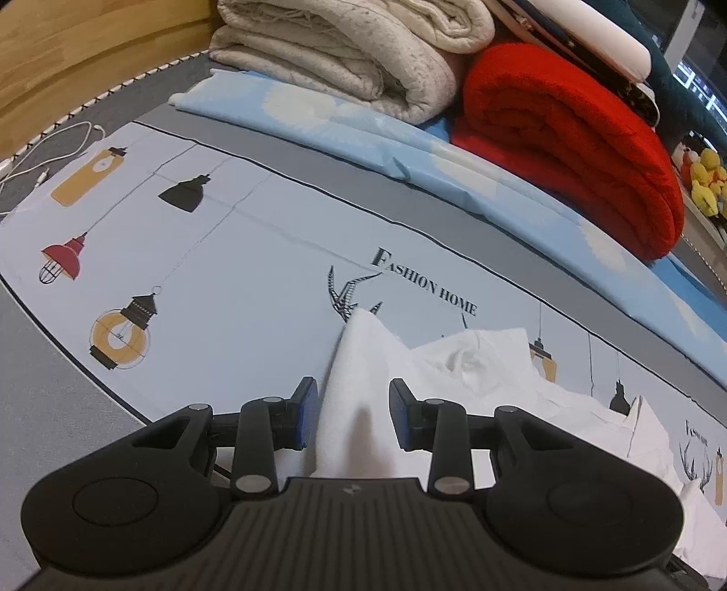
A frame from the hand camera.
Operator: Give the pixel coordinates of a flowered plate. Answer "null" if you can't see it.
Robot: null
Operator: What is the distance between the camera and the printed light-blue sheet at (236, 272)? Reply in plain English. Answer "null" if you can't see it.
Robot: From the viewpoint of this photo, the printed light-blue sheet at (236, 272) is 30.8 cm away.
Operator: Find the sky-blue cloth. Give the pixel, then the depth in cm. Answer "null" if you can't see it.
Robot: (363, 122), 49.3 cm
